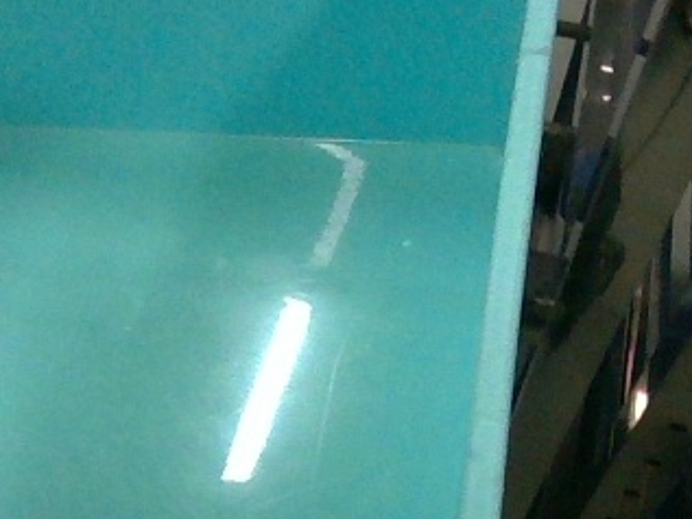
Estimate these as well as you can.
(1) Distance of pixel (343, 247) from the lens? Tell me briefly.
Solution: It's about 215 mm away.
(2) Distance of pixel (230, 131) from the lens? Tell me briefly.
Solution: It's about 237 mm away.
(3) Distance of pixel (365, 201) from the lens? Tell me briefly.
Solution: It's about 220 mm away.
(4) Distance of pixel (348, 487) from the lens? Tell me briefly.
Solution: It's about 185 mm away.
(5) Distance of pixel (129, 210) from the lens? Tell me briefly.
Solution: It's about 231 mm away.
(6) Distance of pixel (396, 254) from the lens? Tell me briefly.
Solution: It's about 212 mm away.
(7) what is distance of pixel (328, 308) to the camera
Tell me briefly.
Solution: Depth: 207 mm.
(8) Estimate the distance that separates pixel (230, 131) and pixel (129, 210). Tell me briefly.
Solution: 33 mm or so.
